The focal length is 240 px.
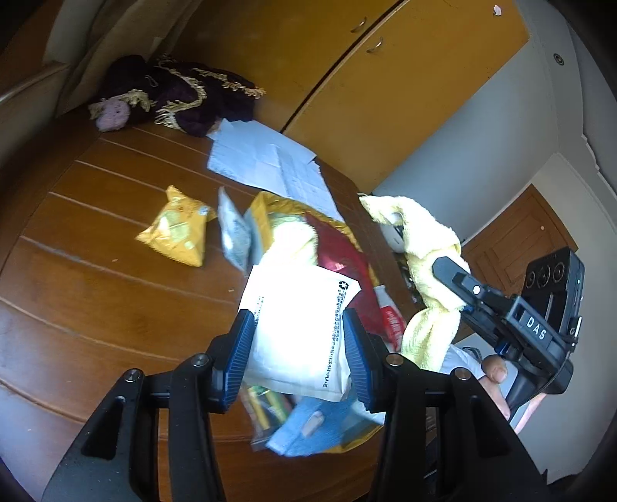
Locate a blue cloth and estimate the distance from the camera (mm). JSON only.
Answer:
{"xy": [309, 421], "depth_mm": 146}

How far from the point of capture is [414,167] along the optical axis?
4.826 ft

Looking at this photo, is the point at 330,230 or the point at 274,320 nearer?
the point at 274,320

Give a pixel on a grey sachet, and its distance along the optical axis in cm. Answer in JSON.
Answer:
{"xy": [231, 232], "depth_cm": 21.8}

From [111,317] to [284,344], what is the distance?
140mm

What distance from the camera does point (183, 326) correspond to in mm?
177

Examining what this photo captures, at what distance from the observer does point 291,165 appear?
1.697 feet

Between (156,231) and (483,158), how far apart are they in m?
2.25

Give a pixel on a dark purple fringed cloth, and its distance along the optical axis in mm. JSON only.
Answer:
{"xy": [177, 93], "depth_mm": 308}

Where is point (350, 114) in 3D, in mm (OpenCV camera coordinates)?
(158, -403, 597)

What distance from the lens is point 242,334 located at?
0.10 m

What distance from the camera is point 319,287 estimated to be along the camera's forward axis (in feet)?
0.41

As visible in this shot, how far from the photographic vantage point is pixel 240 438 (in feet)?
0.47

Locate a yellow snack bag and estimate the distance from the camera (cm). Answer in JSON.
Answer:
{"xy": [177, 232], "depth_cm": 19.9}

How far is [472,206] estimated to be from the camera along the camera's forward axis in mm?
1881

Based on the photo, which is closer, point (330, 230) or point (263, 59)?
point (330, 230)

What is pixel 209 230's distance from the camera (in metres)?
0.26

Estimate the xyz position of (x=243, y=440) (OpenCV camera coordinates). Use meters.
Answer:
(-0.042, 0.149, 0.143)

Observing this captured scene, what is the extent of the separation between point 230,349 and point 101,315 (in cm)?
13.6

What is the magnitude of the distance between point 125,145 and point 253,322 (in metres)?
0.31

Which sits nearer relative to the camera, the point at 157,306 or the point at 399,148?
the point at 157,306

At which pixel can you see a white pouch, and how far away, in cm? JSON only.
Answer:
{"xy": [299, 328], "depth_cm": 11.3}
